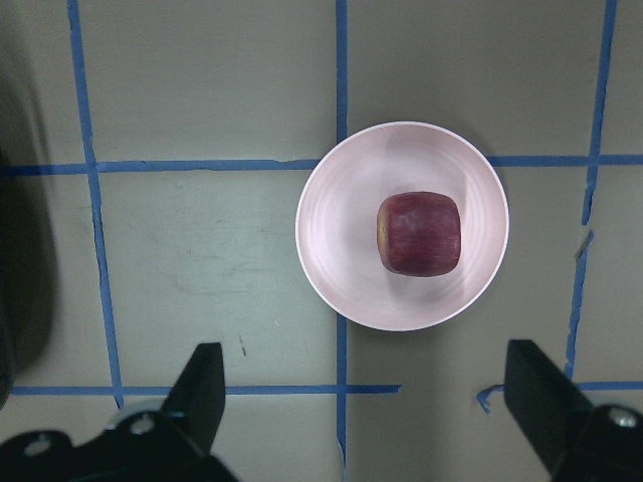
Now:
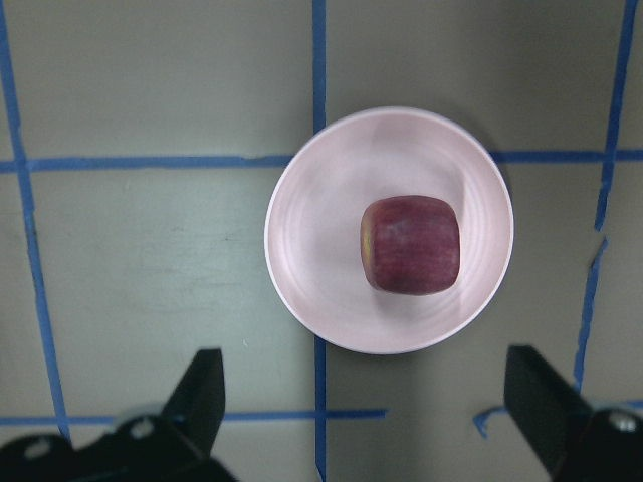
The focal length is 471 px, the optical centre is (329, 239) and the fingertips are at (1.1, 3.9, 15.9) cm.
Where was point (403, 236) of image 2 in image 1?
[413, 224]
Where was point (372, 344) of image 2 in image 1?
[387, 323]
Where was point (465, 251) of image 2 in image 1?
[467, 241]
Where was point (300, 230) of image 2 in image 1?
[325, 223]
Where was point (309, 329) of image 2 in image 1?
[333, 309]
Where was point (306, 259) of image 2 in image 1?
[330, 248]
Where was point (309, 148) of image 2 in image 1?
[333, 153]
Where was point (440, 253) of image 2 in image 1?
[444, 238]
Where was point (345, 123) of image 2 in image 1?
[364, 133]
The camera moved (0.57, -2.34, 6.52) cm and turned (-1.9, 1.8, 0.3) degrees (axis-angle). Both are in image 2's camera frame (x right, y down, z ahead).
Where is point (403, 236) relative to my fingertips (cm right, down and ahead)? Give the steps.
Same point in image 1: (413, 224)
Lens distortion: small
Corrected for the turn = (413, 224) rotated by (1.9, -1.8, -0.3) degrees = (398, 208)
Shift in y = 208 - 236 = -28 px
Pixels from centre = 208 - 239 = -31 px
Depth = (focal length · move down - pixels from centre · move ahead) / shift = (471 · (-2.34) - (-31) · 6.52) / (-28) = (-1102.14 - (-202.12)) / (-28) = -900.02 / (-28) = 32.1 cm
Right of the camera = (x - centre x) · depth / focal length = (403 - 329) · 32.1 / 471 = 5.0 cm
Down from the camera = (y - centre y) · depth / focal length = (236 - 239) · 32.1 / 471 = -0.2 cm
Offset = (right, down, depth) - fingertips = (5.0, -0.2, 32.1) - (1.1, 3.9, 15.9) = (3.9, -4.1, 16.2) cm
Between the fingers? no
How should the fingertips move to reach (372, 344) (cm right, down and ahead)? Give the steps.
Same point in image 1: (387, 323)
Lens distortion: small
Corrected for the turn = (387, 323) rotated by (1.9, -1.8, -0.3) degrees = (372, 306)
Shift in y = 306 - 344 = -38 px
Pixels from centre = 306 - 239 = 67 px
Depth = (focal length · move down - pixels from centre · move ahead) / shift = (471 · (-2.34) - 67 · 6.52) / (-38) = (-1102.14 - 436.84) / (-38) = -1538.98 / (-38) = 40.5 cm
Right of the camera = (x - centre x) · depth / focal length = (372 - 329) · 40.5 / 471 = 3.7 cm
Down from the camera = (y - centre y) · depth / focal length = (344 - 239) · 40.5 / 471 = 9.0 cm
Offset = (right, down, depth) - fingertips = (3.7, 9.0, 40.5) - (1.1, 3.9, 15.9) = (2.6, 5.1, 24.6) cm
Between the fingers? no
